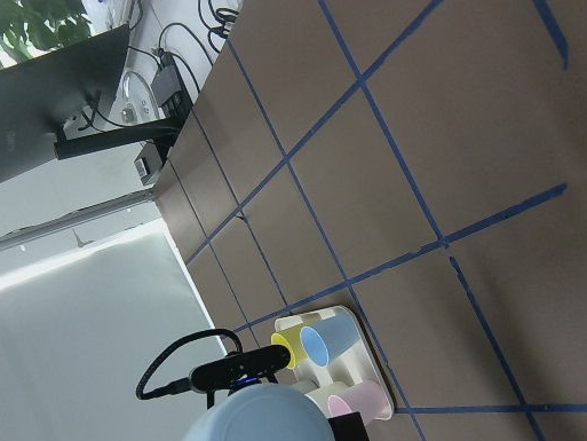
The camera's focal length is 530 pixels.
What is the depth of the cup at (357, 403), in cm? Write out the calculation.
Physical size ≈ 6.8 cm
Opposite edges: (350, 386), (366, 424)
Size in pixels = √((366 − 350)² + (424 − 386)²) = 41 px
Distance = focal length × physical size ÷ size in pixels = 530 × 6.8 ÷ 41 = 87.9 cm
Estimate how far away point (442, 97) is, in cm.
61.3
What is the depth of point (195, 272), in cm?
151.7
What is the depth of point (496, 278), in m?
0.645
